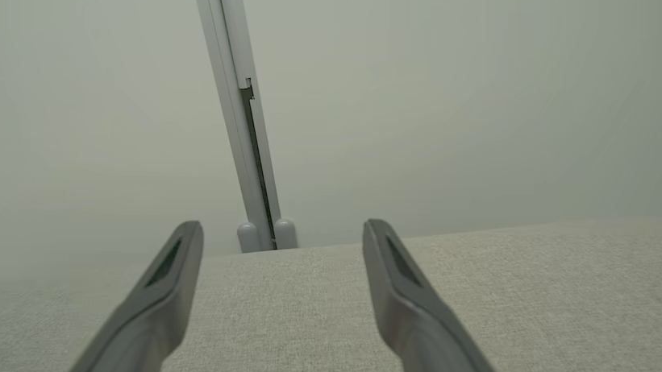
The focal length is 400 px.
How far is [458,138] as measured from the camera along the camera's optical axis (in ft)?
2.29

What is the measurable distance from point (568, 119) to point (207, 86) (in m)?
0.59

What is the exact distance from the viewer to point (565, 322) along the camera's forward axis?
11.01 inches

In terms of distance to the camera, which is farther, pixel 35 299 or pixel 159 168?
pixel 159 168

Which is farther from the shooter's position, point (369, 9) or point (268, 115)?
point (268, 115)

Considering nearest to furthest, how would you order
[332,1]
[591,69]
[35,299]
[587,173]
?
[35,299], [332,1], [591,69], [587,173]

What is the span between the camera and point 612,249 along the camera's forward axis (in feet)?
1.20

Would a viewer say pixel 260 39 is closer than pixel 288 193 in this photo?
Yes

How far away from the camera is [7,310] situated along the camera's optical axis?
345mm

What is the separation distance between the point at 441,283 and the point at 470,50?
439mm

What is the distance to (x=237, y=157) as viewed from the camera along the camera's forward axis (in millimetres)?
693

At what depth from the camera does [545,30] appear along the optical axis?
2.087 ft

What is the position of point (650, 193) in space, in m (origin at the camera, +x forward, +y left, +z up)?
(0.753, -0.548, -0.014)

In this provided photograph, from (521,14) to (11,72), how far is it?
0.82 m

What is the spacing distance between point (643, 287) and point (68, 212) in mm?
839

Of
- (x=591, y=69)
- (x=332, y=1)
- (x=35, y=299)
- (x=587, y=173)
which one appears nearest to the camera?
(x=35, y=299)

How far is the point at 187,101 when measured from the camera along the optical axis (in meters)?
0.65

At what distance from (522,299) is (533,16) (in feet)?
1.60

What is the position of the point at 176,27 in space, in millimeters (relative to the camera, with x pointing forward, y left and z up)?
(600, 242, 249)

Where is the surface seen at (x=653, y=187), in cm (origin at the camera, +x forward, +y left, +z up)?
(74.8, -55.0, -0.3)

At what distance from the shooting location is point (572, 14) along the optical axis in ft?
2.07

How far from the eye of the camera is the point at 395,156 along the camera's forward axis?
70.3 centimetres

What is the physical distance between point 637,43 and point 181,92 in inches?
27.83
